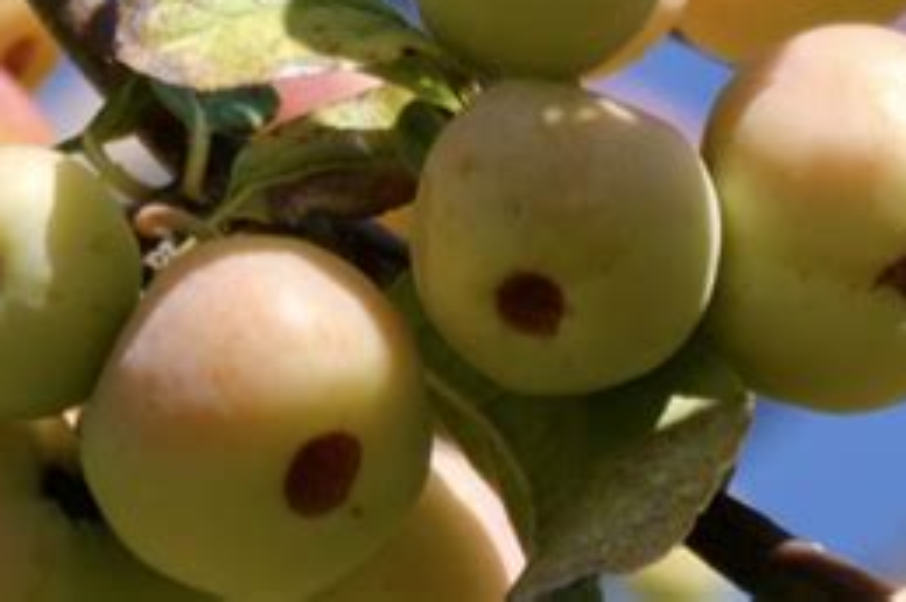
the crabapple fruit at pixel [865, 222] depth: 17 inches
